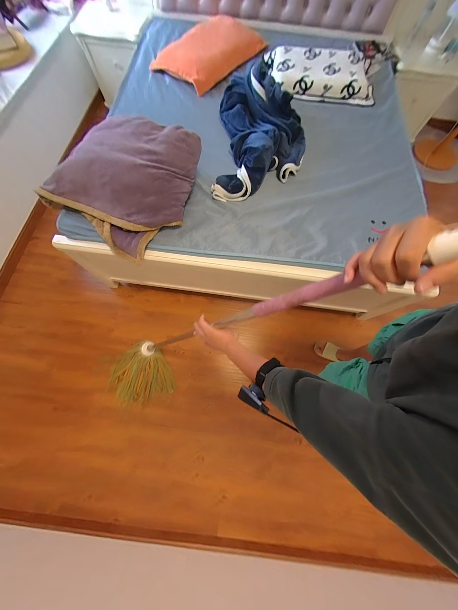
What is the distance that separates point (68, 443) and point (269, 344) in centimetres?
122.9

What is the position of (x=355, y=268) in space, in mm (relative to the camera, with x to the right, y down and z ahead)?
(172, -50, 275)

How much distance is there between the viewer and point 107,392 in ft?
3.788

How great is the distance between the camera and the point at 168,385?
46.49 inches

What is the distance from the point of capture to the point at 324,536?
1.002 m

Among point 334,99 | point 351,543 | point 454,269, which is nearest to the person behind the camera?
point 454,269

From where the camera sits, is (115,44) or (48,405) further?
(115,44)

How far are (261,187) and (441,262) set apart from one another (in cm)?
97.8

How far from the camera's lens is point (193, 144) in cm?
87.4

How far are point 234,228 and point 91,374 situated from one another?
1160mm

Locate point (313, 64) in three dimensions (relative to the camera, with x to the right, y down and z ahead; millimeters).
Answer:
(597, -1699, 1429)

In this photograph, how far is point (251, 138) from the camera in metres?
1.022

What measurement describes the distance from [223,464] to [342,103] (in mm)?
2364

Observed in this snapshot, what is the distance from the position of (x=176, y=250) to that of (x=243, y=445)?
108.1 cm

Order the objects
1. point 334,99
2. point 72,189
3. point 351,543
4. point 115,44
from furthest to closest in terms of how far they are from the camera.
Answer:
point 115,44
point 334,99
point 351,543
point 72,189

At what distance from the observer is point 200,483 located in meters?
1.028

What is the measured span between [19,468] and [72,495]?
12.59 inches

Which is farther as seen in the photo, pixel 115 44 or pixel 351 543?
pixel 115 44

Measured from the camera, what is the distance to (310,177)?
3.612ft

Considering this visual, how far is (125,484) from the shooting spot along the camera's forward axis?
1.018 meters

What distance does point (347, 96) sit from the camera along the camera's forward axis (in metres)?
1.373

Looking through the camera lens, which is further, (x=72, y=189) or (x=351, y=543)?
(x=351, y=543)

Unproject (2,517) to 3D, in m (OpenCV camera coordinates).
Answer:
(-1.049, 0.985, 0.940)
